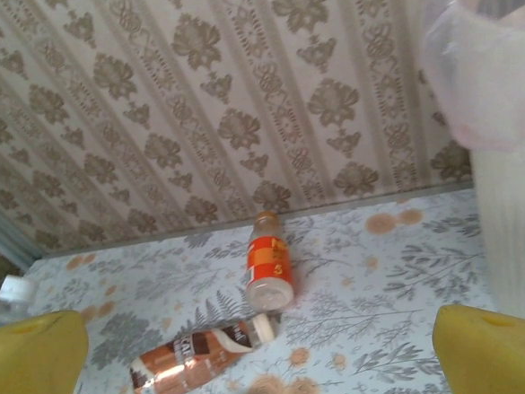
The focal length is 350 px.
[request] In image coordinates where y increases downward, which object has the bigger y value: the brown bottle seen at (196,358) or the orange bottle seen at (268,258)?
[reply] the brown bottle
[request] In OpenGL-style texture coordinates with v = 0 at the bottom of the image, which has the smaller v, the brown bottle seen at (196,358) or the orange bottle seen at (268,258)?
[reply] the brown bottle
